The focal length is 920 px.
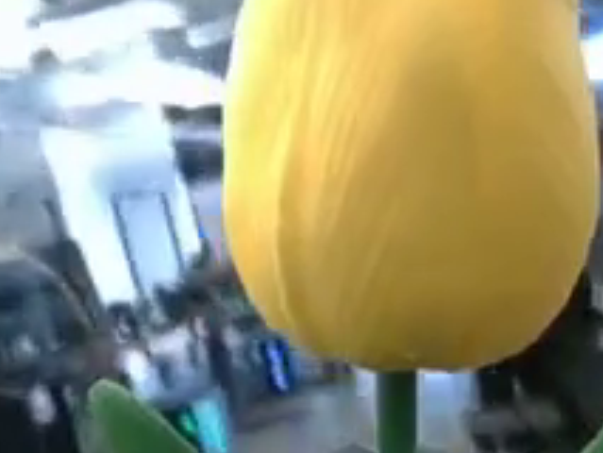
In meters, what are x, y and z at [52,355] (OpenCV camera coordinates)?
(-1.256, 0.655, 4.604)

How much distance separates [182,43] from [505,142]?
17.831 ft

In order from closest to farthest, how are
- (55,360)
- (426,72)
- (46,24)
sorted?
(426,72) → (55,360) → (46,24)

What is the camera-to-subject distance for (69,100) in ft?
17.118

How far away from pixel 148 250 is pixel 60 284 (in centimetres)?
60.8

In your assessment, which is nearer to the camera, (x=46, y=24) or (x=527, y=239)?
(x=527, y=239)

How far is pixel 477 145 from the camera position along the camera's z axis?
0.088m

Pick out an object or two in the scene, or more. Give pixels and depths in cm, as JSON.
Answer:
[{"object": "bloom", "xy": [403, 114], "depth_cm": 8.8}]

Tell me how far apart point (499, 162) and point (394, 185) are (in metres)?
0.010

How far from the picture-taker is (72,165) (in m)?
5.131

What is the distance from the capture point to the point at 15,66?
16.595ft

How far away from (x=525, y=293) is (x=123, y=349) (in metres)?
4.940

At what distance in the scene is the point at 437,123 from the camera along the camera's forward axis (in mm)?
88

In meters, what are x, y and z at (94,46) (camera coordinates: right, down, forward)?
(-1.137, -0.971, 5.246)

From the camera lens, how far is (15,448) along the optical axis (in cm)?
379.2

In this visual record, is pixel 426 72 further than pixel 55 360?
No

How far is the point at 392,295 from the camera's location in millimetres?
91

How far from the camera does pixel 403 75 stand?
0.088 meters
